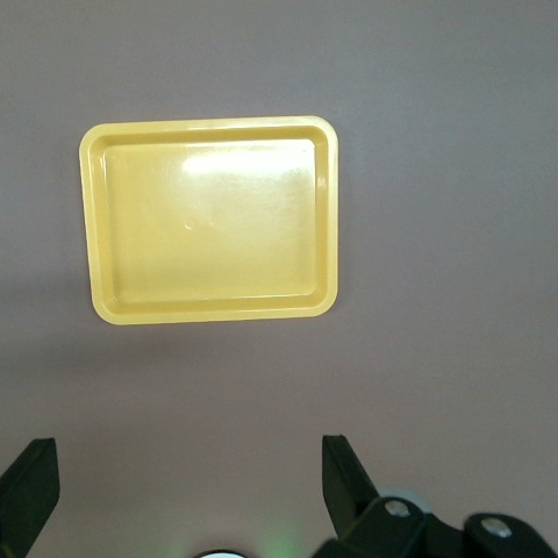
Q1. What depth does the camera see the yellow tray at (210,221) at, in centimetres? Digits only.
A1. 61.8

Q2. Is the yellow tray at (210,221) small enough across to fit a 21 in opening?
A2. yes

